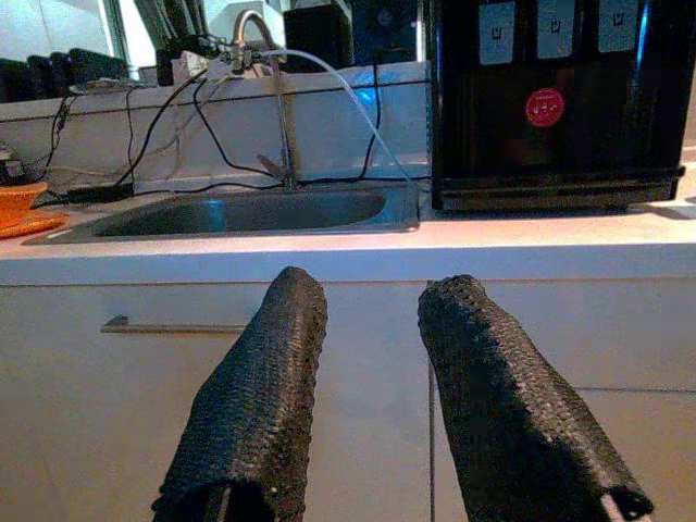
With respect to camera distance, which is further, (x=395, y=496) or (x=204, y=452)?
(x=395, y=496)

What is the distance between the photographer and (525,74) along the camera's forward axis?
513mm

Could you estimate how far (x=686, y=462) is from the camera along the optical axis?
1.450 feet

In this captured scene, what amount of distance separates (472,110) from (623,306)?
0.28m

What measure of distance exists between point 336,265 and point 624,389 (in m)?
0.31

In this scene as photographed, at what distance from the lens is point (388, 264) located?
1.404 feet

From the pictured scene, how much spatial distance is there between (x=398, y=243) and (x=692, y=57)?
1.205 feet

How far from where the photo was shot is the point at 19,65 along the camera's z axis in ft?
3.40

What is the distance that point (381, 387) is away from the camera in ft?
1.55

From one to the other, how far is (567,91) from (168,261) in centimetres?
49.6

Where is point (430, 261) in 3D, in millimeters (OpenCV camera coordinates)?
(77, 6, 421)

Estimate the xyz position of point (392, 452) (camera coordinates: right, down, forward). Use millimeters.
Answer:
(48, 226, 496)

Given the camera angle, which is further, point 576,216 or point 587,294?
point 576,216

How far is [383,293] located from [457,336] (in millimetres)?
358

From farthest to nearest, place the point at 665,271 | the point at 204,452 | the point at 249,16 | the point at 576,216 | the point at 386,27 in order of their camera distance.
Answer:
the point at 386,27, the point at 249,16, the point at 576,216, the point at 665,271, the point at 204,452

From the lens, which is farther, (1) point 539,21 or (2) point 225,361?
(1) point 539,21

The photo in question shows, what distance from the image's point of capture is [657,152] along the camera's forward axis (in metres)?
0.49

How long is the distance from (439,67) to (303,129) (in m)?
0.43

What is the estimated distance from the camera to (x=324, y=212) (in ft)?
2.58

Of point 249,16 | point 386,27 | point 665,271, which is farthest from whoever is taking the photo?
point 386,27

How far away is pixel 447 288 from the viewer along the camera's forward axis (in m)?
0.09

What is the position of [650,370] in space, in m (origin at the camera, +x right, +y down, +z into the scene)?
(0.290, 0.111, 0.418)

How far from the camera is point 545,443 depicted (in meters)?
0.06
